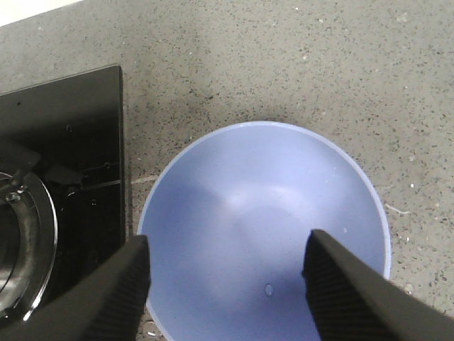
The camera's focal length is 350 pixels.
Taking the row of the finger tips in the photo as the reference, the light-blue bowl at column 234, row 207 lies above it.
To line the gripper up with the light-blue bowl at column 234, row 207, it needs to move 0.5 cm to the right.
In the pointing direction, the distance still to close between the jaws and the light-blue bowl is 15.2 cm.
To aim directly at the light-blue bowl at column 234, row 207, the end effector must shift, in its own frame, down.
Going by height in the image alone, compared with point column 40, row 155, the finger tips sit lower.
